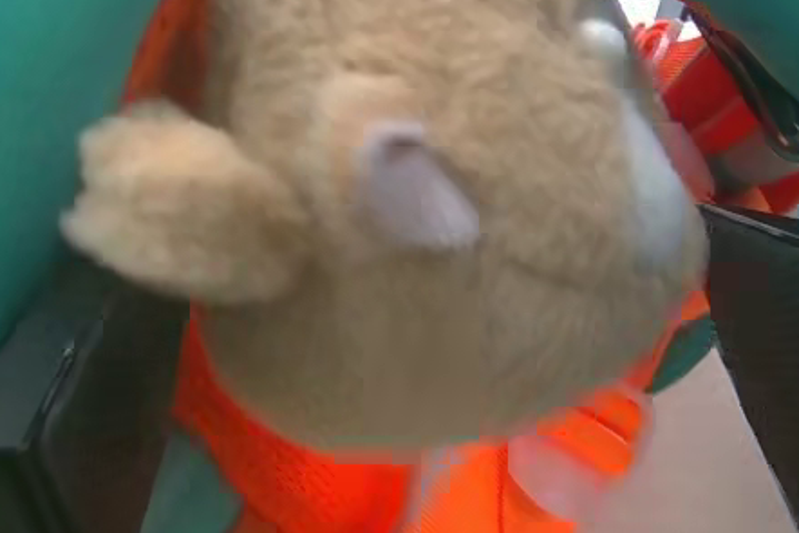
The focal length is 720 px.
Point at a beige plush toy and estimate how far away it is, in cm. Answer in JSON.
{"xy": [436, 158], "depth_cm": 7.1}
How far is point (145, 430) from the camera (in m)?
0.08
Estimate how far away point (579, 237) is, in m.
0.07
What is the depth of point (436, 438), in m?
0.08
